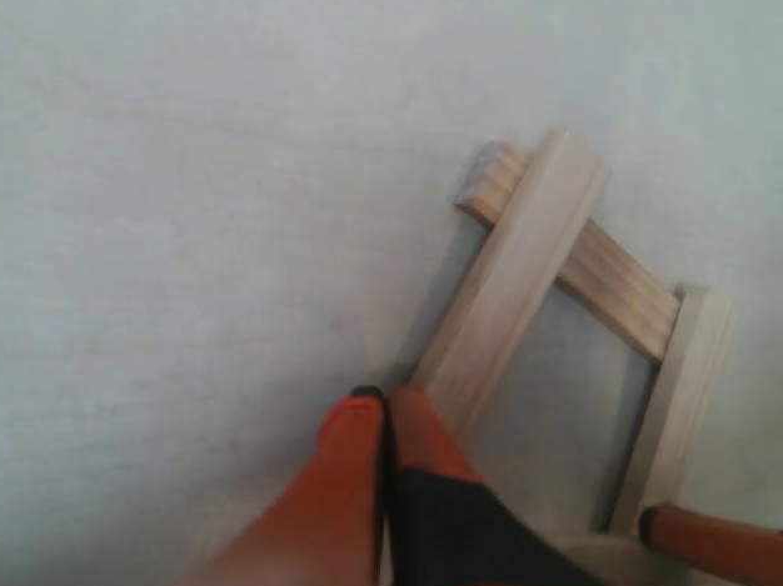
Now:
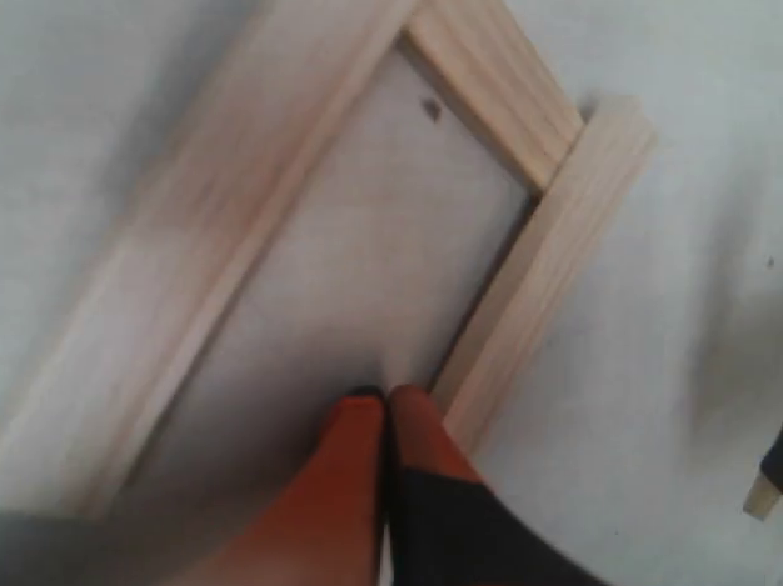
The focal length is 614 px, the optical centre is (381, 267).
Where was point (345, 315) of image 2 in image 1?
hidden
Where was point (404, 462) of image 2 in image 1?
on the gripper
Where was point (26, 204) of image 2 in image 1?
[104, 418]
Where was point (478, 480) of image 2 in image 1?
on the gripper
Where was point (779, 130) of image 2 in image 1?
out of view
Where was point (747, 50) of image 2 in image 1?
[740, 268]
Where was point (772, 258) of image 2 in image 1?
out of view
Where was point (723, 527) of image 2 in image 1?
out of view
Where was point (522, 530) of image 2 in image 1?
on the gripper
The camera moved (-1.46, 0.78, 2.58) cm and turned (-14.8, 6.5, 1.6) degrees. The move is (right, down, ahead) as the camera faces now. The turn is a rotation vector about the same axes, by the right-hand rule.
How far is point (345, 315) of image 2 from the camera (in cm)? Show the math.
Same point in image 1: hidden, so can't triangulate
Estimated depth ≈ 11.4 cm
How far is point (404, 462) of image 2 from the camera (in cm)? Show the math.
Same point in image 1: it moves with the camera, so can't triangulate
Estimated depth ≈ 8.8 cm
